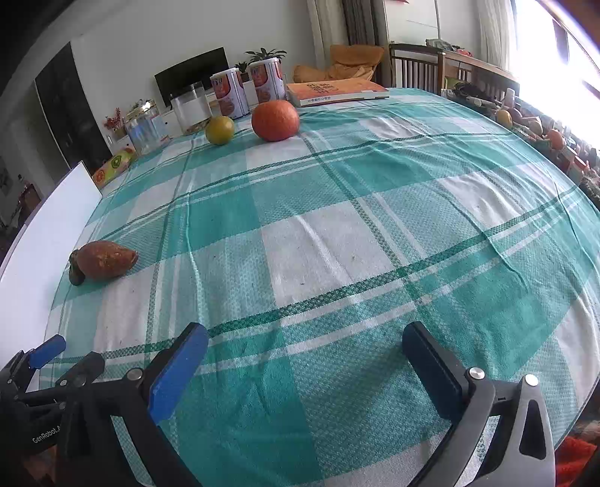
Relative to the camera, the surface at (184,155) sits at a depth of 33.4 cm.
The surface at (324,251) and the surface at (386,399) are 9.9 cm apart.
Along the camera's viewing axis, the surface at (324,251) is 15.4 cm out.
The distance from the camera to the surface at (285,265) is 15.1 cm.
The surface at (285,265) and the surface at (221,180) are 15.1 cm apart.
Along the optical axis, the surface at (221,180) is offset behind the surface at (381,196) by 5.6 cm.
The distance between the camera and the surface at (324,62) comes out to 187.8 cm.
